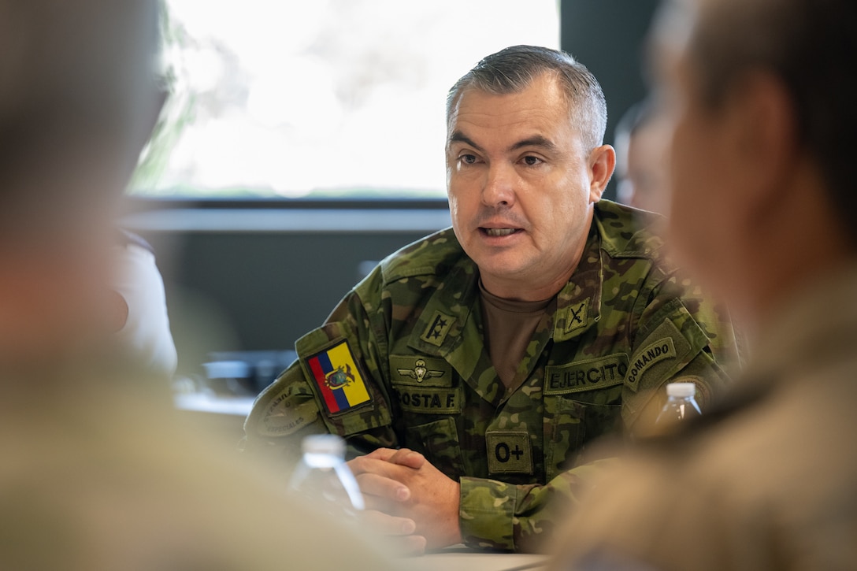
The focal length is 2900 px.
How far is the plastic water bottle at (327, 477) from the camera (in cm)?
284.0
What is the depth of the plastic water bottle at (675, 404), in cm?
277.9
